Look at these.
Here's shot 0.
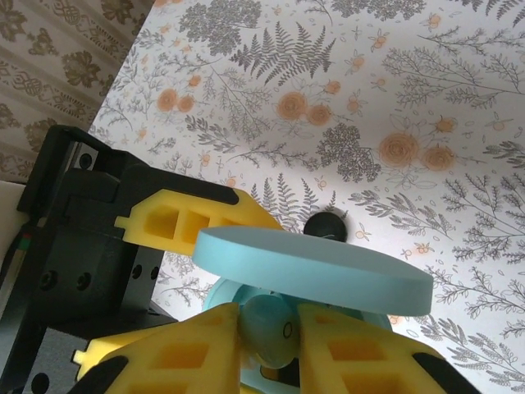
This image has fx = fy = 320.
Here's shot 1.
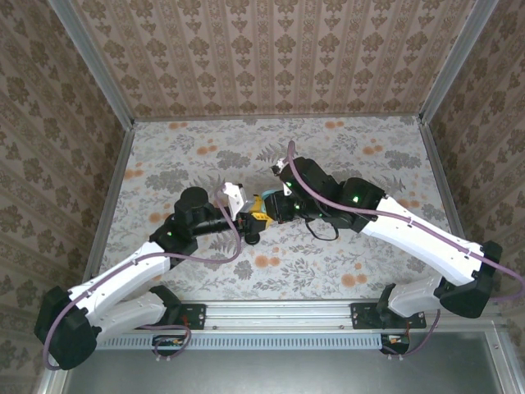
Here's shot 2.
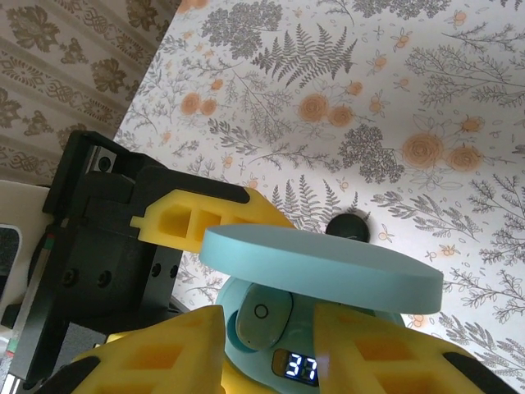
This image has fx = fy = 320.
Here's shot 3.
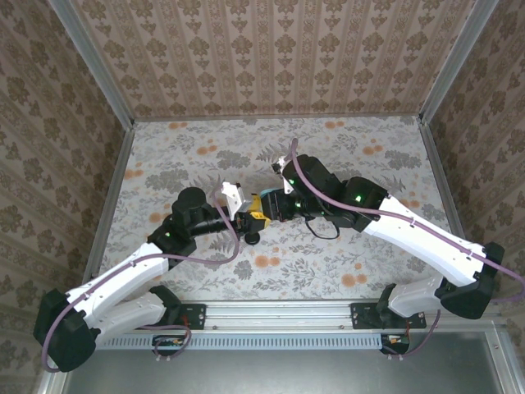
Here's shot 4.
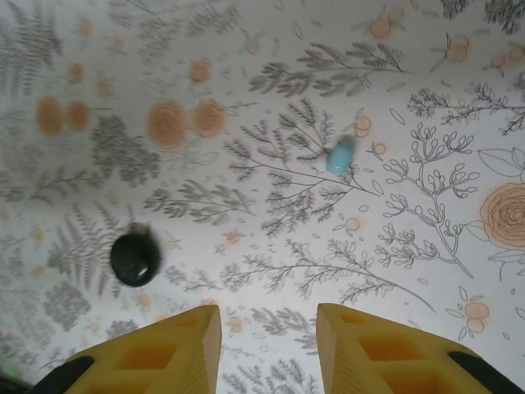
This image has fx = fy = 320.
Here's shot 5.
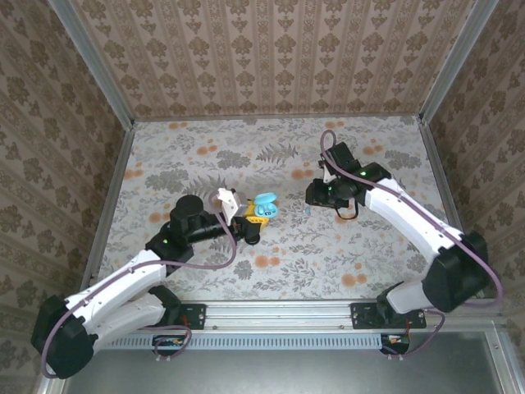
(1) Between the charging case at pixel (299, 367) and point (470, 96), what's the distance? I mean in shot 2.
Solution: 363 mm
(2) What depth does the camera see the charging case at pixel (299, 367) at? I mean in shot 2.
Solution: 94 mm
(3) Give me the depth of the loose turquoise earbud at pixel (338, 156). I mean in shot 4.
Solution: 211 mm
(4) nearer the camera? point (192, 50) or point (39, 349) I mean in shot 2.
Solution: point (39, 349)
